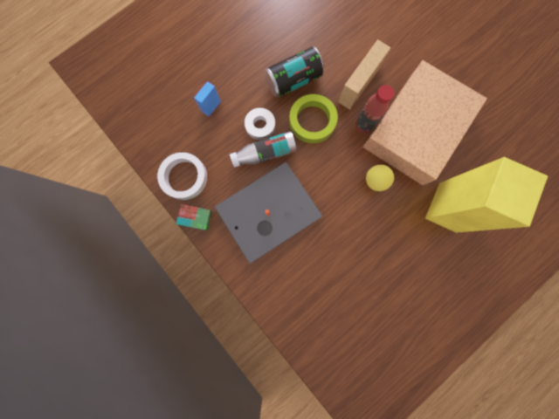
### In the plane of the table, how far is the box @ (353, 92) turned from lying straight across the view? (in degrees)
55

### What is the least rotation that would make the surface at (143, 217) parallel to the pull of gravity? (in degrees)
90

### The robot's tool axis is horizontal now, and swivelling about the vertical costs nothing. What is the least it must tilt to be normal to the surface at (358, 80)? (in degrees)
89

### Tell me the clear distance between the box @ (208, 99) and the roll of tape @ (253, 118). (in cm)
8

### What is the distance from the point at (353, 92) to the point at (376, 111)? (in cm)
8

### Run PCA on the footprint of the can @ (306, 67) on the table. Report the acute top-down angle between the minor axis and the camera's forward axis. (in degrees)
27

